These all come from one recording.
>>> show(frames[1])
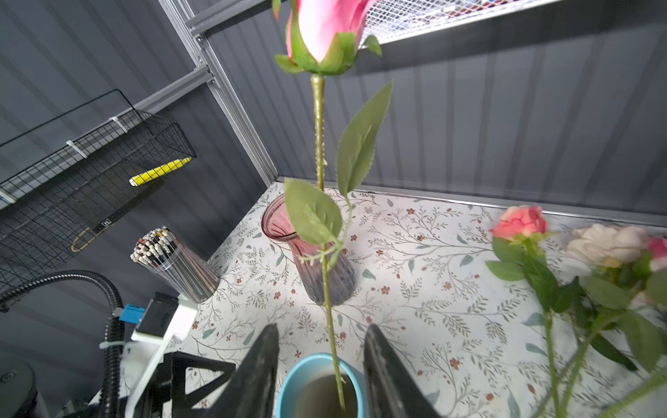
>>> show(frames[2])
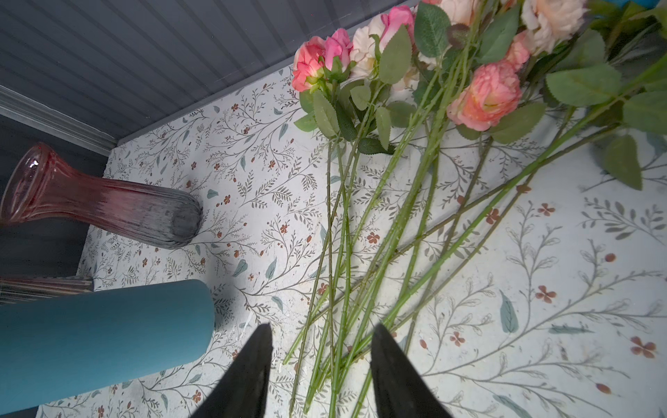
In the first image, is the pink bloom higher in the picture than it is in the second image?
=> No
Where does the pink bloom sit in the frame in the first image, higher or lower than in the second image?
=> Lower
